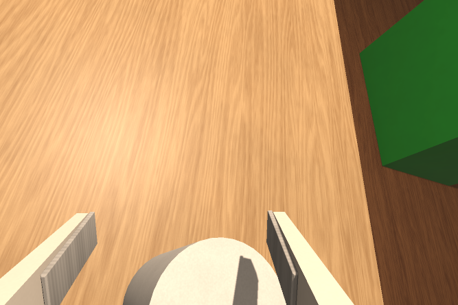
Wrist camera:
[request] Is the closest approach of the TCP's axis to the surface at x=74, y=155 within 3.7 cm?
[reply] No
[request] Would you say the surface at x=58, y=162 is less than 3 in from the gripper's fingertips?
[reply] No
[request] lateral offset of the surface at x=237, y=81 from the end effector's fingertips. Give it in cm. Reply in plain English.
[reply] The side offset from the fingertips to the surface at x=237, y=81 works out to 3.6 cm to the right.
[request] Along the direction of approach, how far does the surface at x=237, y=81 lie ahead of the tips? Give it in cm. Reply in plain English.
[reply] The forward offset of the surface at x=237, y=81 from the gripper's fingertips along the tool axis is 16.8 cm.
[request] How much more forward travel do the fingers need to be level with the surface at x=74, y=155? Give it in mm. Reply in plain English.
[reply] In the gripper's forward direction, the gap from the tips to the surface at x=74, y=155 measures 81 mm.
